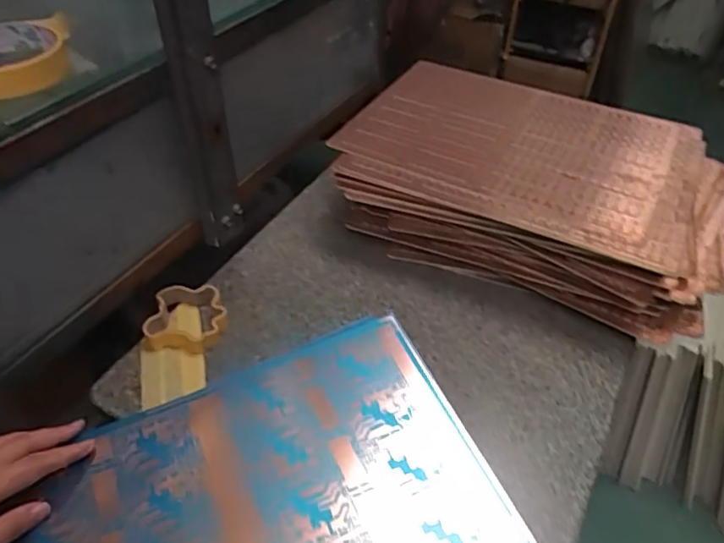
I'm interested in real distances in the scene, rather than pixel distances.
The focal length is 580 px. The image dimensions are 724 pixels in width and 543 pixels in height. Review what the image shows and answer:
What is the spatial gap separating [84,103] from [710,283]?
0.56 meters

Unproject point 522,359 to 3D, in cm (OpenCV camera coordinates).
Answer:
(15.1, 8.3, 54.1)

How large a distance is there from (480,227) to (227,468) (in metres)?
0.32

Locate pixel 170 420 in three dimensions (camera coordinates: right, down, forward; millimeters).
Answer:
(-162, 126, 486)

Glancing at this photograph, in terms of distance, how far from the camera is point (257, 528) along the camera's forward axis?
0.43 m

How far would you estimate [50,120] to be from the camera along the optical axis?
396 millimetres

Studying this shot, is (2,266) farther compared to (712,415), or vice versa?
(712,415)

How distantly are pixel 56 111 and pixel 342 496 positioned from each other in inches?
13.68

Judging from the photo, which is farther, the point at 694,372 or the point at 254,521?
the point at 694,372

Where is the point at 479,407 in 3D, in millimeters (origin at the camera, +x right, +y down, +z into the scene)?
(105, 120, 510)

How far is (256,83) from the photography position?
599 millimetres

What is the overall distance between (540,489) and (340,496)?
0.521ft

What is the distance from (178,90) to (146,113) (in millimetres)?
34

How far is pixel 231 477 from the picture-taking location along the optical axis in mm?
452

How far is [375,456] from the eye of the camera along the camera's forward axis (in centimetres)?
46.3

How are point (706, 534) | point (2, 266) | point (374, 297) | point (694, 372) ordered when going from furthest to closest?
1. point (706, 534)
2. point (694, 372)
3. point (374, 297)
4. point (2, 266)

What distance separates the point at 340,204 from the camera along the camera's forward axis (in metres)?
0.67

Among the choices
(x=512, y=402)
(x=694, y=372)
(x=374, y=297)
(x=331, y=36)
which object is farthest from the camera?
(x=694, y=372)

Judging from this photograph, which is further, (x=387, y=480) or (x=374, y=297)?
(x=374, y=297)

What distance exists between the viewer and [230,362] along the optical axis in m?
0.54

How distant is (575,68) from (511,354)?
1.50 m

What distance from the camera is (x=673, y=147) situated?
2.032ft

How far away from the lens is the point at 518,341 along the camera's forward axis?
558mm
